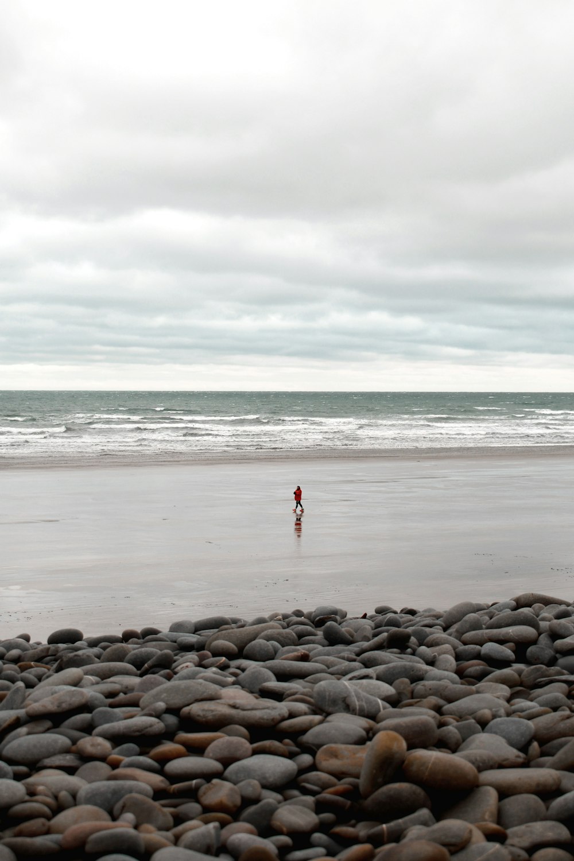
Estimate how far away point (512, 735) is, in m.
4.13
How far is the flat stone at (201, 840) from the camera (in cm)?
325.8
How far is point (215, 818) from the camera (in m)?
3.48
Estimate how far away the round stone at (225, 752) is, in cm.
397.9
